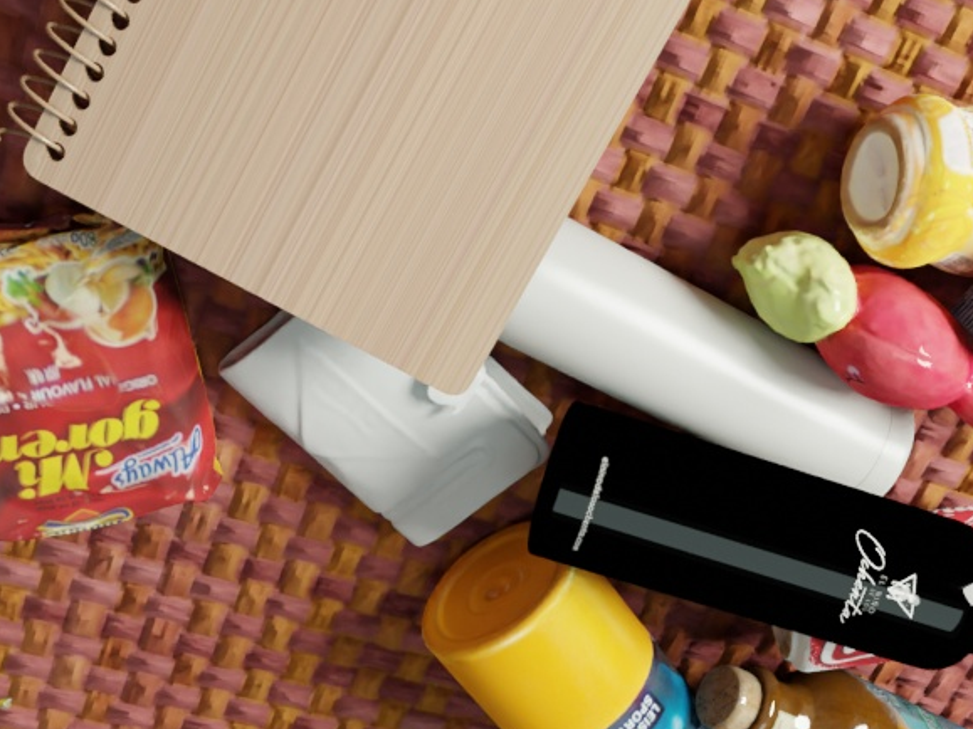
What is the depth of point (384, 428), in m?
0.589
